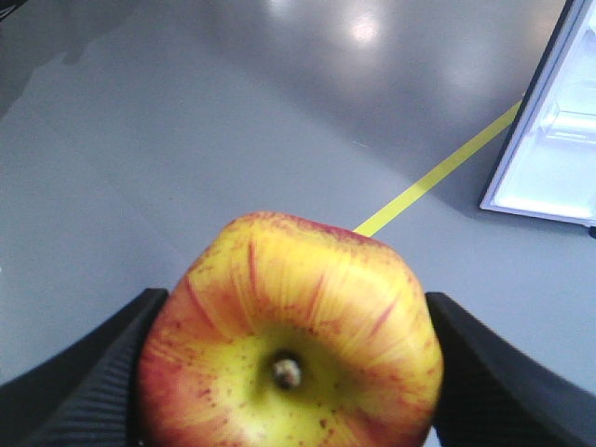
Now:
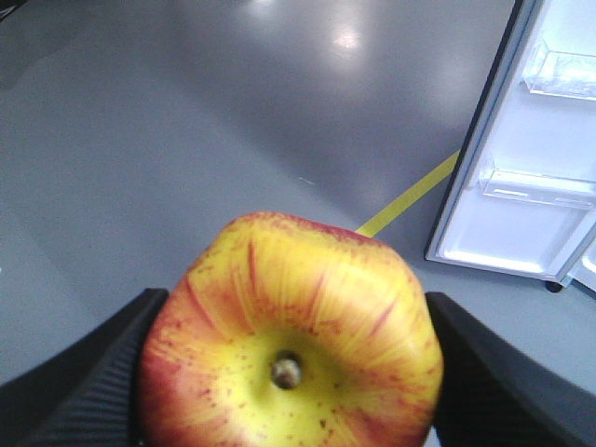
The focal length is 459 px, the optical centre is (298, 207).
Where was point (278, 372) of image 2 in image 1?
moved
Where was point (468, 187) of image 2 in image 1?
[530, 133]
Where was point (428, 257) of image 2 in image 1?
[483, 206]
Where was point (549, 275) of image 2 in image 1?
[594, 220]
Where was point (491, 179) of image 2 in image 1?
[553, 123]
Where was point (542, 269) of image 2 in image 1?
[590, 214]
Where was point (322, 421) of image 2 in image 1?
moved
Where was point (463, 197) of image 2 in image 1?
[523, 144]
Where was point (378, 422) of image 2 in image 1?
moved
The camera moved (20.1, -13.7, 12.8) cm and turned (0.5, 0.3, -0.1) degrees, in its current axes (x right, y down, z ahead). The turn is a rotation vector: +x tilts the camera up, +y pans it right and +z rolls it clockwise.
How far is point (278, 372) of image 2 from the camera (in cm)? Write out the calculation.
Same point in image 1: it moved, so can't triangulate
Depth by eye ≈ 10.0 cm
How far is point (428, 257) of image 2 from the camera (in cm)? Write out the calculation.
Same point in image 1: (483, 206)
Lens distortion: small
Without the rotation = (483, 206) rotated by (-0.5, -0.3, 0.1) degrees = (480, 210)
Disparity in x = 480 - 428 = 52 px
Pixels from centre = 480 - 298 = 182 px
Depth = (focal length * move right - pixels from centre * move ahead) / disparity = (459 * 20.1 - 182 * 12.8) / 52 = (9225.9 - 2329.6) / 52 = 6896.3 / 52 = 132.6 cm
